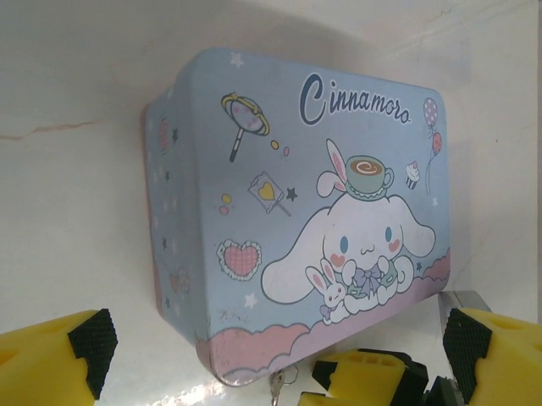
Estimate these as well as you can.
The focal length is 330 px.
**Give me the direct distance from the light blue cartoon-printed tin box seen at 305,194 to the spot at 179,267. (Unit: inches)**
2.5

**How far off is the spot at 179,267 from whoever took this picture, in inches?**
5.7

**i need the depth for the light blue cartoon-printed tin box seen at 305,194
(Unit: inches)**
5.7

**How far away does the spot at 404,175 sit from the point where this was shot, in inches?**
7.4

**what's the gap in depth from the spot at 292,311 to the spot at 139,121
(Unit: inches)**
1.4

